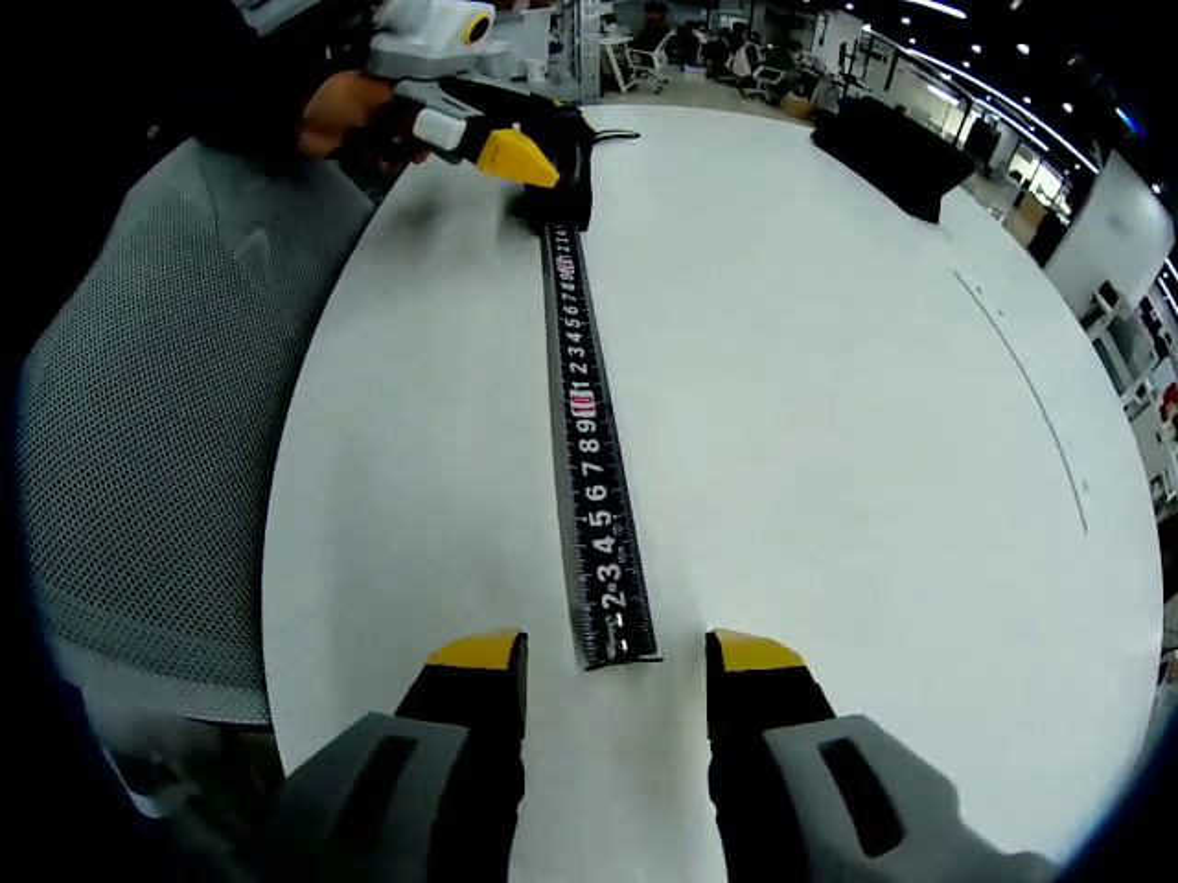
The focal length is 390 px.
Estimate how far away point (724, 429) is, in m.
0.17
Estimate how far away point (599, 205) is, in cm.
25.7
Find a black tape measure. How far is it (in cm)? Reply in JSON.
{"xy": [602, 561], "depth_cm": 13.2}
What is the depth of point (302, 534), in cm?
14.6
